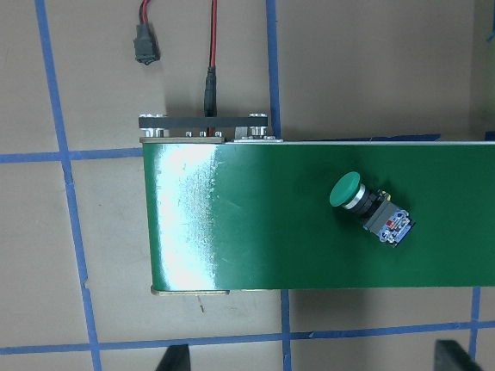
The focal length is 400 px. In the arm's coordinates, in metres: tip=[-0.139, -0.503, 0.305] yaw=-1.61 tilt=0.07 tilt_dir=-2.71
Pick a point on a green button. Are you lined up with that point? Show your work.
Green button: pixel (345, 189)
Where the gripper would land: (283, 222)
Error right in the image ≈ 0.059 m
Error up in the image ≈ 0.033 m
Image right, in the arm's axes = (cos(yaw), sin(yaw)) = (cos(-1.61), sin(-1.61)) = (-0.039, -0.999)
Image up, in the arm's axes = (-sin(yaw), cos(yaw)) = (0.999, -0.039)
Move = error right × image right + error up × image up = 0.059 × (-0.039, -0.999) + 0.033 × (0.999, -0.039) = (0.031, -0.060) m
Goal = tip + move = (-0.139, -0.503) + (0.031, -0.060) = (-0.108, -0.563) m
Length of the move = √(0.031² + (-0.060)²) = 0.068 m
Lined up (within 0.02 m)? 0.068 ≥ 0.02, so no
